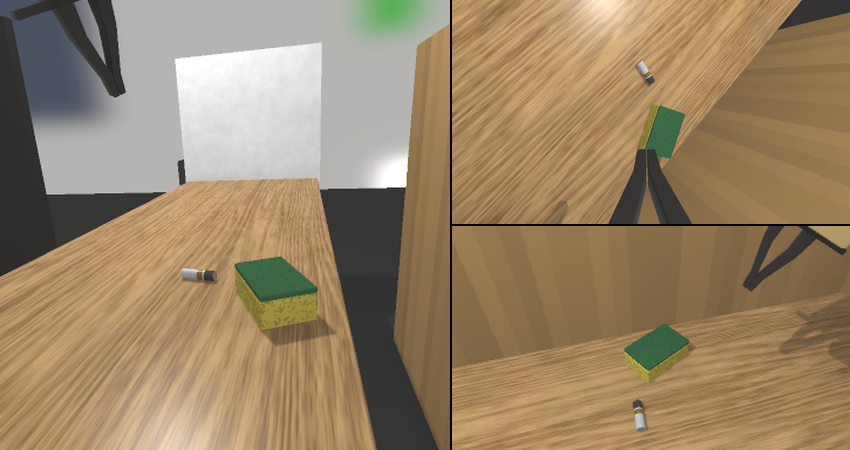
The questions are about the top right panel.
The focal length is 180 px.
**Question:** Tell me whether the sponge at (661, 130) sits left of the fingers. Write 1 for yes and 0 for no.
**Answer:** 0

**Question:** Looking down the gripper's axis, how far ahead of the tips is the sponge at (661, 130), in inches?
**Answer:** Roughly 8.2 inches

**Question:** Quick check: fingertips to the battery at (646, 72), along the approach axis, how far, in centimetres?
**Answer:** Roughly 25.8 centimetres

